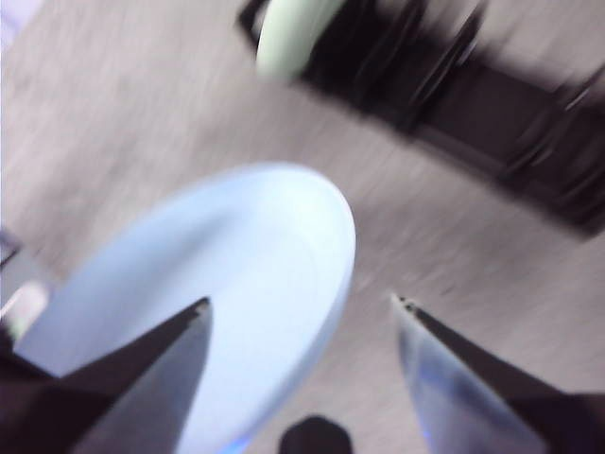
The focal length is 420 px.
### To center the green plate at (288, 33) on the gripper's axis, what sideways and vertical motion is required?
0.7 in left; 3.7 in up

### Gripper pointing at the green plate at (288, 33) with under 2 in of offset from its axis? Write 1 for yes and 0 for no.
0

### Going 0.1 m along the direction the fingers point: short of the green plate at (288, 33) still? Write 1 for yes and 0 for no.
1

